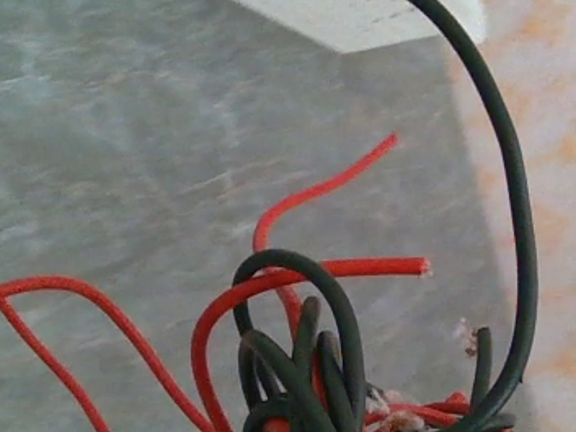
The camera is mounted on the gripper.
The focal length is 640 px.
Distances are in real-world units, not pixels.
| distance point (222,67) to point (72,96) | 0.113 metres |
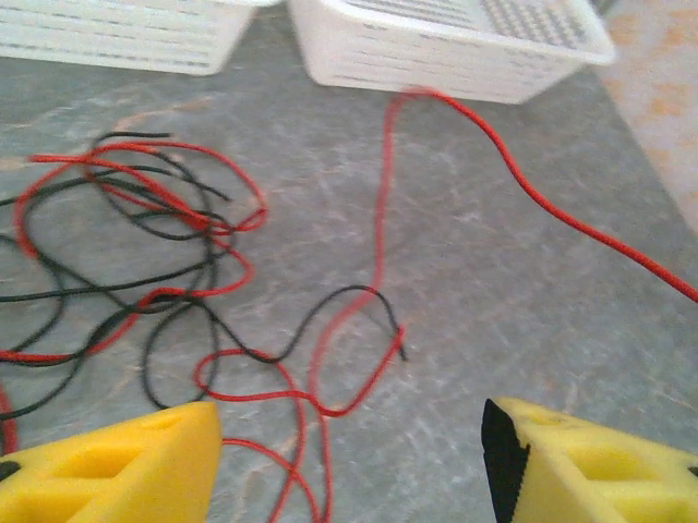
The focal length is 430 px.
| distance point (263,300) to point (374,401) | 0.106 metres |
